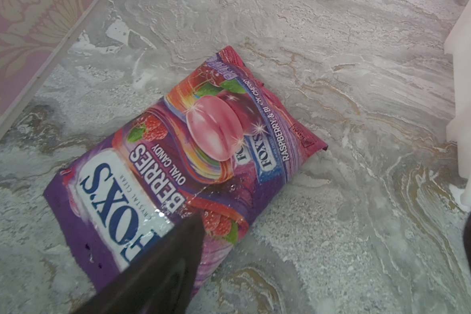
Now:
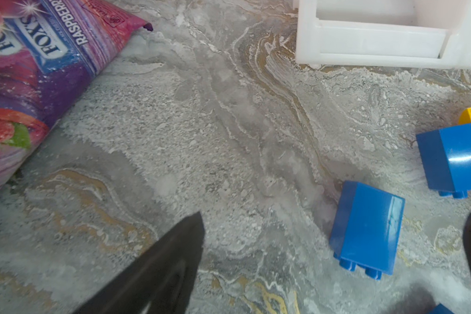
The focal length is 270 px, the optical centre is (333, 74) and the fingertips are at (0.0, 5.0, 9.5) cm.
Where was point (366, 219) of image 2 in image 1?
out of view
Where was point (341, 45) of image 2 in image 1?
out of view
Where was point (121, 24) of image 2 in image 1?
[311, 146]
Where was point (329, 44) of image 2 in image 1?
out of view
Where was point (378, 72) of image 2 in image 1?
out of view
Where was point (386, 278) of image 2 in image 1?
out of view
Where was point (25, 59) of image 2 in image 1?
[251, 170]
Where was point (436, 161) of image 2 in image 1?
out of view
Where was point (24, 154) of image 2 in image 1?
[230, 249]
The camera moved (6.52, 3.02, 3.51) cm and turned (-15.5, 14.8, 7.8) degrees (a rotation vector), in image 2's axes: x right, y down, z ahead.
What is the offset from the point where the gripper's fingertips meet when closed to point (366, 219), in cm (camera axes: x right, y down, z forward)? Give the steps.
In image 1: out of view, so can't triangulate
Depth ≈ 15.6 cm
Right of the camera ≈ 1.9 cm
Down from the camera ≈ 7.9 cm
Offset = (right, down, depth) − fingertips = (1.9, 7.9, 15.6) − (0.0, 5.0, 9.5) = (1.9, 2.9, 6.1) cm
Between the fingers? no
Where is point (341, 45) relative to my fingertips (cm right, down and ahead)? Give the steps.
In image 1: out of view, so can't triangulate
Depth ≈ 17.8 cm
Right of the camera = (x − centre x) × depth / focal length = (341 − 333) × 17.8 / 270 = 0.5 cm
Down from the camera = (y − centre y) × depth / focal length = (45 − 74) × 17.8 / 270 = -1.9 cm
Offset = (right, down, depth) − fingertips = (0.5, -1.9, 17.8) − (0.0, 5.0, 9.5) = (0.5, -6.9, 8.3) cm
Between the fingers? no
